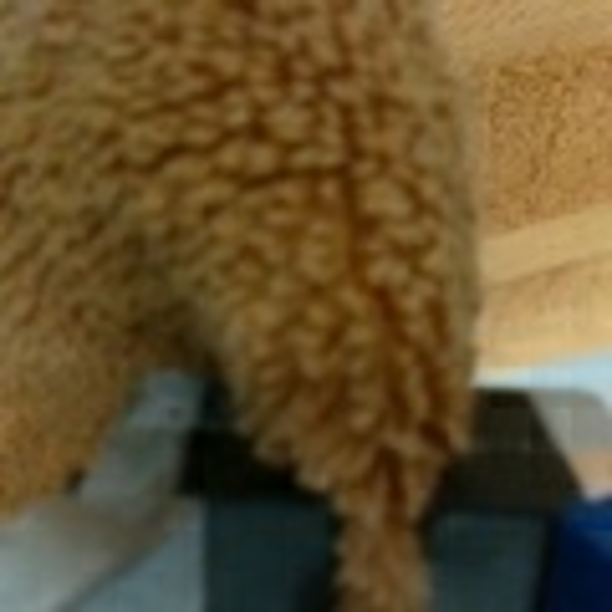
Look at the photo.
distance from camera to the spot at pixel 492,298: 22 centimetres
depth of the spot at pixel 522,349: 23 centimetres
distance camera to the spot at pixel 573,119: 20 centimetres
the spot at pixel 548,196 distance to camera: 21 centimetres
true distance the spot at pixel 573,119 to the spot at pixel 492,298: 5 centimetres
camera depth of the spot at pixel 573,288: 22 centimetres
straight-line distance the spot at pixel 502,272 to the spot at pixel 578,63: 6 centimetres
